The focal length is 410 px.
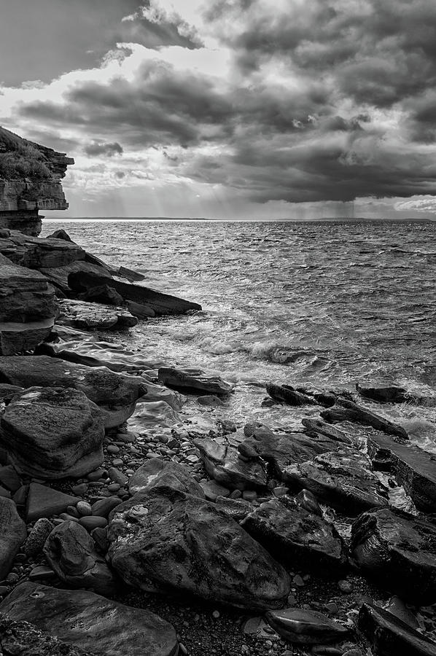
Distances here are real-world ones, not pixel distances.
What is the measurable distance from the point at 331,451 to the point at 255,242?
207ft

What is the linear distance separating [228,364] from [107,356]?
3.51 m

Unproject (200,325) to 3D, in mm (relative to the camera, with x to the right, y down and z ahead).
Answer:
(-702, -105, 16797)

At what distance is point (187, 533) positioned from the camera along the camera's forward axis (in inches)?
145

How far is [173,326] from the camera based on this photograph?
16.7 m

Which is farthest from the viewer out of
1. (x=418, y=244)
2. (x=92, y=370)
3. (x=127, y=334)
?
(x=418, y=244)

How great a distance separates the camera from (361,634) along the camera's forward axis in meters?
3.39

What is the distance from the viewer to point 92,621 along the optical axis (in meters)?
3.09

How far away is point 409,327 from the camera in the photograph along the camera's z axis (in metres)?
16.7

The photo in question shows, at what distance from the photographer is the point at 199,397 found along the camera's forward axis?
29.8 ft

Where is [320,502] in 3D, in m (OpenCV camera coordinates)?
(1.34, 2.28, 5.36)

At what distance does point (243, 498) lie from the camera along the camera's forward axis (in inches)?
208

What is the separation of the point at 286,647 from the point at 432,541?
6.53 ft

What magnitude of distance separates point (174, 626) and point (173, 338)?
11.7 m

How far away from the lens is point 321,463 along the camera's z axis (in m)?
6.10

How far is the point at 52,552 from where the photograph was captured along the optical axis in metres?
3.58

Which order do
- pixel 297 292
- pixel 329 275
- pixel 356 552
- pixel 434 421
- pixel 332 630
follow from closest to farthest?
pixel 332 630, pixel 356 552, pixel 434 421, pixel 297 292, pixel 329 275

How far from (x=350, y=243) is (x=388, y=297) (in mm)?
42173

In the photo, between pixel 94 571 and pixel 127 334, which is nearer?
pixel 94 571

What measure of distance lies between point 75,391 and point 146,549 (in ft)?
8.68

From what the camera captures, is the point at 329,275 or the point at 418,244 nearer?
the point at 329,275

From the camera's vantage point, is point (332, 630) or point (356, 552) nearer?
point (332, 630)

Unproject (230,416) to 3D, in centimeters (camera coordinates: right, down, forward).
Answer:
(25, 181, 837)
